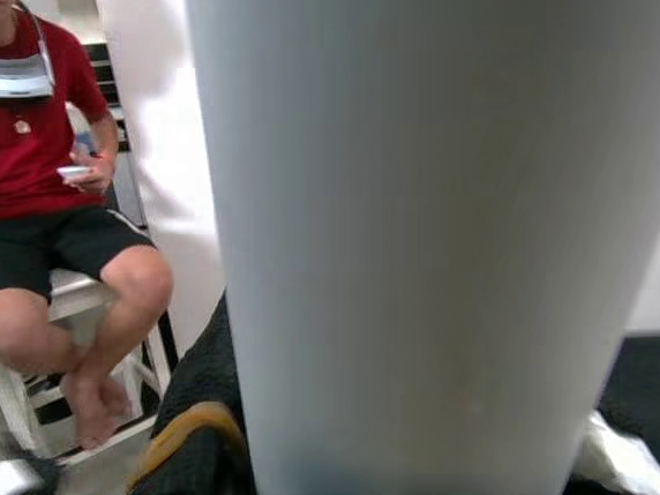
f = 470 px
the seated person at (36, 185)/the point at (211, 482) closer to camera ... point at (211, 482)
depth to the point at (211, 384) (mm) ... 75
the point at (34, 121) range from camera (mm) ... 1003
the point at (597, 398) camera distance (mm) ... 68
depth at the point at (70, 231) (mm) ... 1030
the point at (462, 163) depth (mm) ... 46
